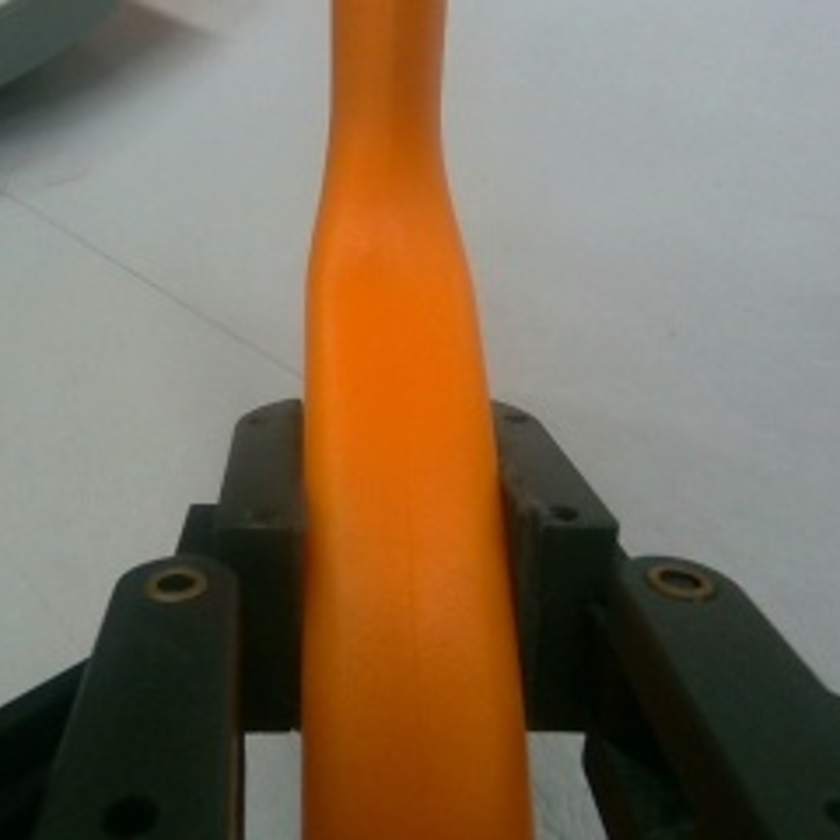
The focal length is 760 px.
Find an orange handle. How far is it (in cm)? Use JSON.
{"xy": [414, 722], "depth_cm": 7.2}
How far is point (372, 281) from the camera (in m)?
0.10
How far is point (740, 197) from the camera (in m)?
0.20
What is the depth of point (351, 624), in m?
0.08
